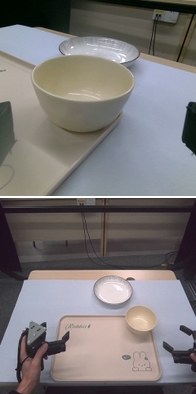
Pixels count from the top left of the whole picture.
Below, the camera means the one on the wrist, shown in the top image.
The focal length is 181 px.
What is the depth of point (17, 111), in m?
0.253
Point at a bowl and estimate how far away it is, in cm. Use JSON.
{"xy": [83, 91], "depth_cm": 29.2}
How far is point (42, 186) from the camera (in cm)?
16.7
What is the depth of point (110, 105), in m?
0.185
